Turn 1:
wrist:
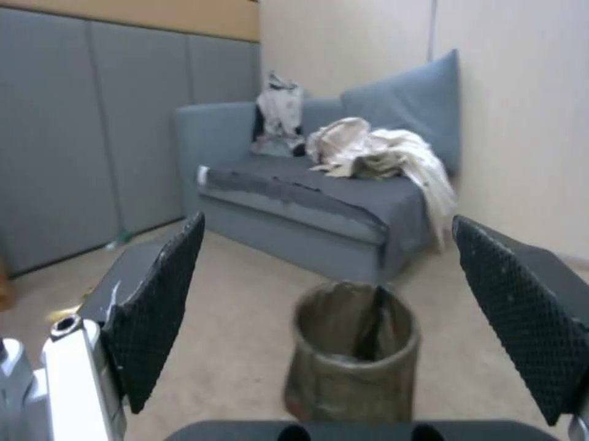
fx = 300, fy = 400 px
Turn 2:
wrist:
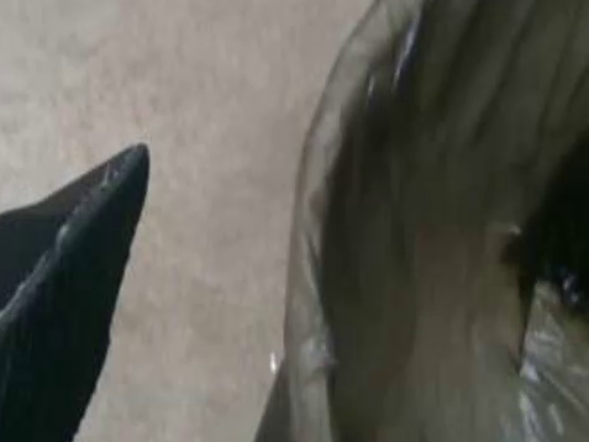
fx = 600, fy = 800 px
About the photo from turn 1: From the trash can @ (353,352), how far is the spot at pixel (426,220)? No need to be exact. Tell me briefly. Estimated: 3 feet.
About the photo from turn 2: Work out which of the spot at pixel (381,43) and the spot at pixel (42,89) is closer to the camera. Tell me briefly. The spot at pixel (381,43) sits closer.
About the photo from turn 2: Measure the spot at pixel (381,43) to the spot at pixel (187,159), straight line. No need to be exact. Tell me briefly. They're about 1 foot apart.
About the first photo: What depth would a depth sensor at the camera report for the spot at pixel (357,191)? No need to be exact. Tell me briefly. Somewhere near 4 feet.
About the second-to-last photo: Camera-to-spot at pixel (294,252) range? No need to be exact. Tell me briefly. 5 feet or so.
